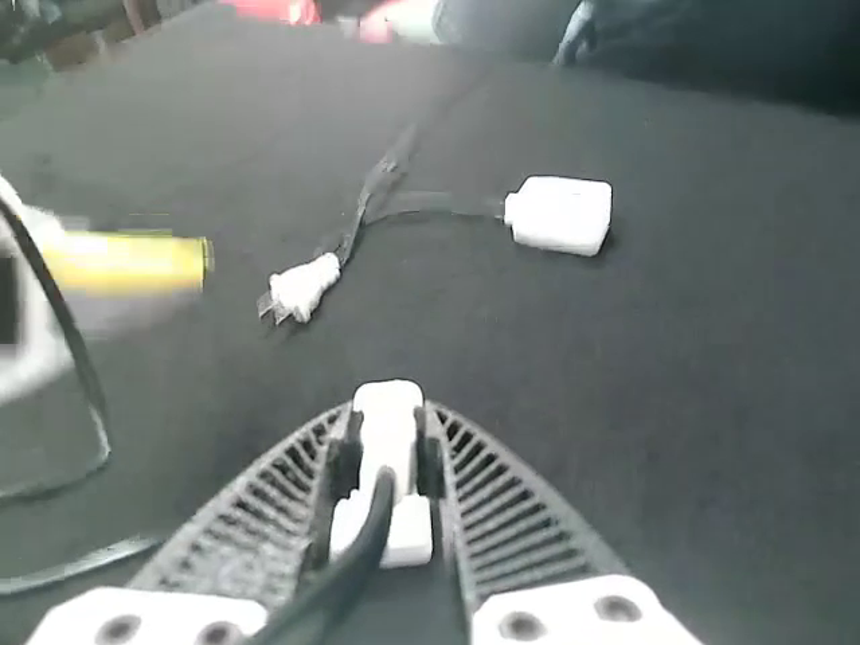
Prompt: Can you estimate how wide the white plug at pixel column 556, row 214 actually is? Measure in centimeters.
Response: 5.4 cm

